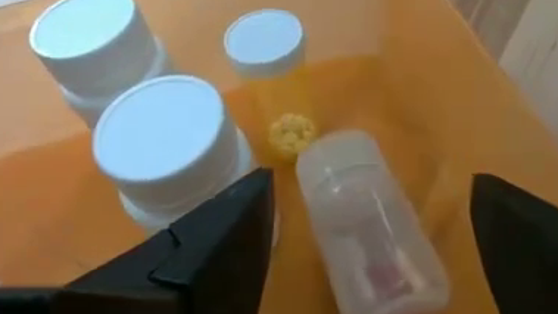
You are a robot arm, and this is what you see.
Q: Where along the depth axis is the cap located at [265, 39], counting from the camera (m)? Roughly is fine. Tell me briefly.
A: Approximately 0.17 m.
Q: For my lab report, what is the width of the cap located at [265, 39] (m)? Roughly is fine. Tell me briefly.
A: Around 0.03 m, I'd say.
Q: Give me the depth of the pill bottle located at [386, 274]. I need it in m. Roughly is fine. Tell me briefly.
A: Its depth is about 0.15 m.
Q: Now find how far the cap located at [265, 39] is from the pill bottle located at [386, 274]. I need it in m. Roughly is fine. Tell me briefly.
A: Looks like 0.09 m.
